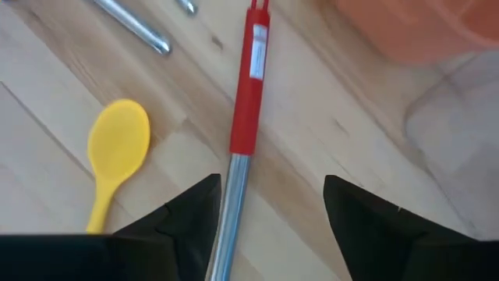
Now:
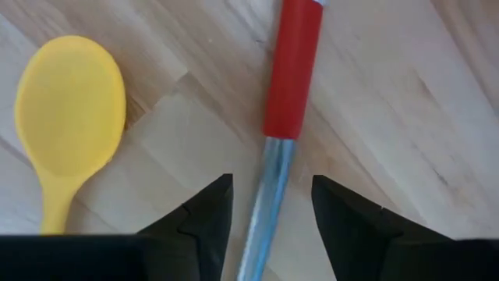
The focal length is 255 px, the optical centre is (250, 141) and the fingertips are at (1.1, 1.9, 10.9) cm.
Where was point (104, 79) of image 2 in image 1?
[139, 122]
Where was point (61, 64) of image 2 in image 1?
[117, 115]
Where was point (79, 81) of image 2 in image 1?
[125, 124]
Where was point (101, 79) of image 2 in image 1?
[138, 122]
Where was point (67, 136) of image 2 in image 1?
[114, 154]
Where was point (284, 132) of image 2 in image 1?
[242, 149]
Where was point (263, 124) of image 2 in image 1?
[230, 145]
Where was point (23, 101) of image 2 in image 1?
[94, 137]
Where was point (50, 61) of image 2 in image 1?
[112, 114]
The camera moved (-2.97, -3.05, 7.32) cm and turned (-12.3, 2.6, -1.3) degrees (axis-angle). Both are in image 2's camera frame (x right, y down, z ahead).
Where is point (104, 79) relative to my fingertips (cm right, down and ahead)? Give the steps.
In image 1: (139, 122)
Lens distortion: small
With the camera's turn undone = (139, 122) rotated by (12.3, -2.6, 1.3) degrees = (121, 61)
Disparity in y = 61 − 79 = -18 px
Pixels from centre = 61 − 141 = -80 px
Depth = (focal length × move down − pixels from centre × move ahead) ÷ disparity = (255 × (-3.05) − (-80) × 7.32) ÷ (-18) = (-777.75 − (-585.6)) ÷ (-18) = -192.15 ÷ (-18) = 10.7 cm
Right of the camera = (x − centre x) × depth ÷ focal length = (104 − 250) × 10.7 ÷ 255 = -6.1 cm
Down from the camera = (y − centre y) × depth ÷ focal length = (79 − 141) × 10.7 ÷ 255 = -2.6 cm
From the fingertips = (right, down, depth) − fingertips = (-6.1, -2.6, 10.7) − (1.1, 1.9, 10.9) = (-7.2, -4.5, -0.2) cm
Between the fingers? no
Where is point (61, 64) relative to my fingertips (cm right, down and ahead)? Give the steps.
In image 1: (117, 115)
Lens distortion: small
With the camera's turn undone = (117, 115) rotated by (12.3, -2.6, 1.3) degrees = (96, 53)
Disparity in x = 96 − 61 = 35 px
Pixels from centre = 96 − 250 = -154 px
Depth = (focal length × move right − pixels from centre × move ahead) ÷ disparity = (255 × (-2.97) − (-154) × 7.32) ÷ 35 = (-757.35 − (-1127.28)) ÷ 35 = 369.93 ÷ 35 = 10.6 cm
Right of the camera = (x − centre x) × depth ÷ focal length = (61 − 250) × 10.6 ÷ 255 = -7.9 cm
Down from the camera = (y − centre y) × depth ÷ focal length = (64 − 141) × 10.6 ÷ 255 = -3.2 cm
From the fingertips = (right, down, depth) − fingertips = (-7.9, -3.2, 10.6) − (1.1, 1.9, 10.9) = (-9.0, -5.1, -0.3) cm
Between the fingers? no
